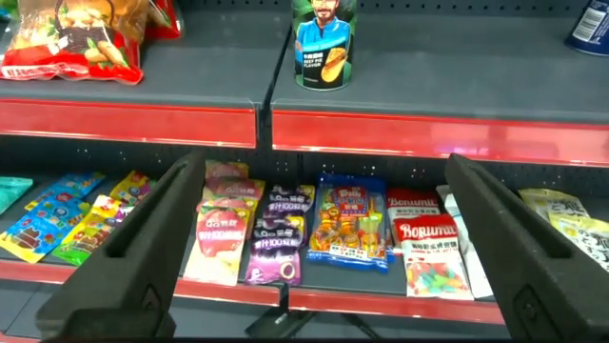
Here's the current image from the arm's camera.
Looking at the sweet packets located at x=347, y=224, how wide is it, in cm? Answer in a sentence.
To fit around the sweet packets located at x=347, y=224, the fingers should spread 15.5cm.
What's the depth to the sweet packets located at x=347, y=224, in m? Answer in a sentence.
The distance from the camera to the sweet packets located at x=347, y=224 is 0.669m.
